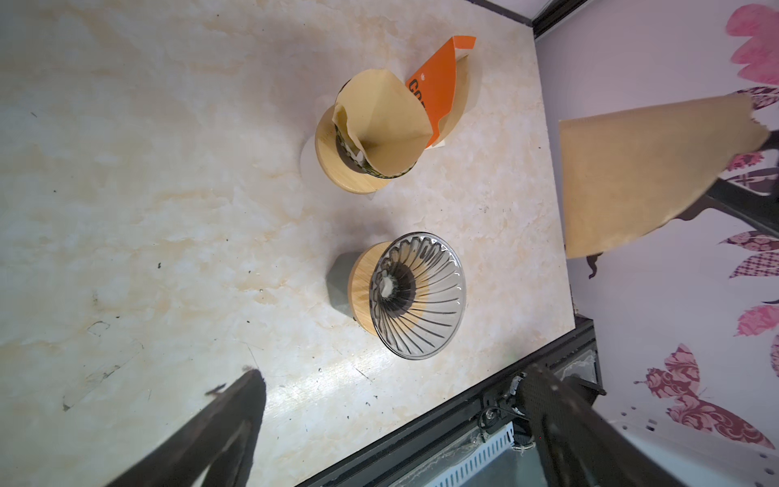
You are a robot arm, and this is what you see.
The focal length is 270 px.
In tool terms, how much left/right and up/down until the tool tip points at the orange filter box at <436, 83> (cm)?
Answer: 7.1 centimetres to the right and 9.0 centimetres up
In tool terms, how much left/right and up/down until the tool tip points at the brown paper coffee filter at <647, 158> (cm)?
Answer: 17.5 centimetres to the right and 4.7 centimetres up
Along the approach vector, what's the offset from the TCP to the brown paper coffee filter at <647, 158> (cm)?
Answer: 12.3 centimetres
